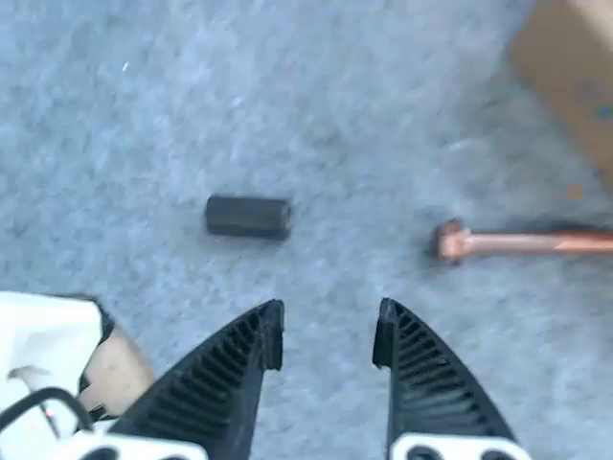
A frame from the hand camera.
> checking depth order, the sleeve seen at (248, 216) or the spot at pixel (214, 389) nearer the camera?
That's the spot at pixel (214, 389).
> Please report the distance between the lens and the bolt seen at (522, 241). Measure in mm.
The bolt seen at (522, 241) sits about 172 millimeters away.
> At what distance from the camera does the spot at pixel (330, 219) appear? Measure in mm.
Its depth is about 187 millimeters.
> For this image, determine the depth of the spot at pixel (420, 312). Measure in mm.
Close to 178 millimeters.
